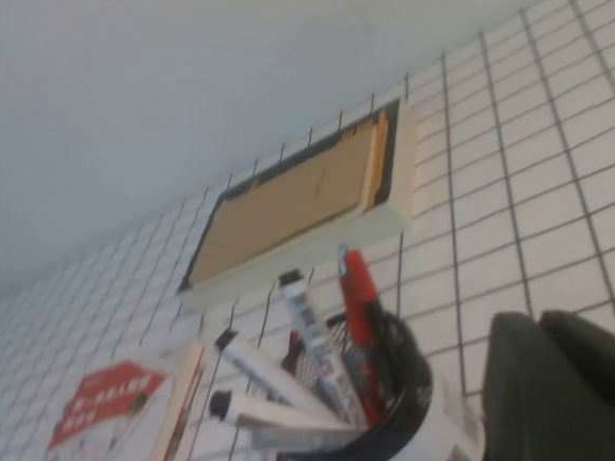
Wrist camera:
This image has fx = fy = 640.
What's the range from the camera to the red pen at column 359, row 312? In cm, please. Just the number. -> 32.6
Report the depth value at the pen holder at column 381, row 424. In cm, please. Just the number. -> 28.2
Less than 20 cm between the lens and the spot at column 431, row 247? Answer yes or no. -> No.
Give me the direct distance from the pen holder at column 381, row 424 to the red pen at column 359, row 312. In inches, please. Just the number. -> 2.4
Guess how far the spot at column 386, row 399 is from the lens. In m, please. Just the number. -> 0.342
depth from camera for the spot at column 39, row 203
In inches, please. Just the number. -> 40.9
